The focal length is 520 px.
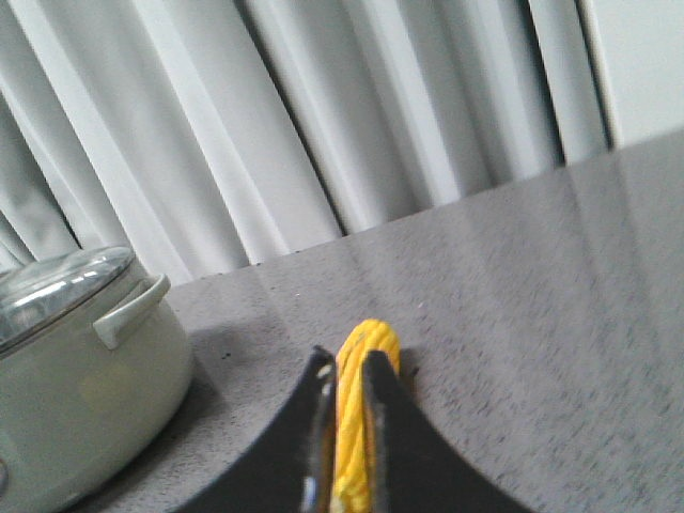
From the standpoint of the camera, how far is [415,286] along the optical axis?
1.691 feet

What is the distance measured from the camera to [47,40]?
26.97 inches

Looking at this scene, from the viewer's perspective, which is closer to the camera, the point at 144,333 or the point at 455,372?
the point at 455,372

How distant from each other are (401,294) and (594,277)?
0.569ft

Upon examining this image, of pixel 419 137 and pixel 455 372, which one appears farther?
pixel 419 137

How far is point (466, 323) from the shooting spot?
42.1cm

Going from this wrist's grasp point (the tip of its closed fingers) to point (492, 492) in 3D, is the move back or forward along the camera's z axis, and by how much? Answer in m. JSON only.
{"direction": "back", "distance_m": 0.051}

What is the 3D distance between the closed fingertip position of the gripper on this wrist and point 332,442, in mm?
14

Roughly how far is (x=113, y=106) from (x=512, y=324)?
0.61m

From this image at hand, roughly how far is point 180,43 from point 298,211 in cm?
26.0

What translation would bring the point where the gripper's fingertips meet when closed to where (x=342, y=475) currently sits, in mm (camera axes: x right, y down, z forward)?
(-3, 86, 153)

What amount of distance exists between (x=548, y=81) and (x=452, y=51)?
0.405 feet

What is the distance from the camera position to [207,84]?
67.4cm

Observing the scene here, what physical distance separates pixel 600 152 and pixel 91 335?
600 mm

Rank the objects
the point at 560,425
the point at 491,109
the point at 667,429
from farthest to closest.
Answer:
1. the point at 491,109
2. the point at 560,425
3. the point at 667,429

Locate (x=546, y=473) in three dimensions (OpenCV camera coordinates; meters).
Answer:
(0.102, 0.117, 0.270)

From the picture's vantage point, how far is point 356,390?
317 mm

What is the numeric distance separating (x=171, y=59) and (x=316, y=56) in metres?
0.19

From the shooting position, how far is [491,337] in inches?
15.45

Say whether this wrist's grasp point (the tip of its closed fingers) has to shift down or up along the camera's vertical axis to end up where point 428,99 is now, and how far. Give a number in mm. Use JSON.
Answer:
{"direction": "up", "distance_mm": 216}

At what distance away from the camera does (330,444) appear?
0.11 m

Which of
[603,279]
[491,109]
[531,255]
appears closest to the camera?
[603,279]

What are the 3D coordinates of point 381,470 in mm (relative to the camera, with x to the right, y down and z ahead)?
(5, 34, 79)

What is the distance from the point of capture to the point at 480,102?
68.2 cm

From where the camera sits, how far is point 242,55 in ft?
2.20

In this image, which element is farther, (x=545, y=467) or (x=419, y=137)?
(x=419, y=137)

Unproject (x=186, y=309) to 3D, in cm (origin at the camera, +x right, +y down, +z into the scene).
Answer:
(-21.7, 8.7, 71.2)
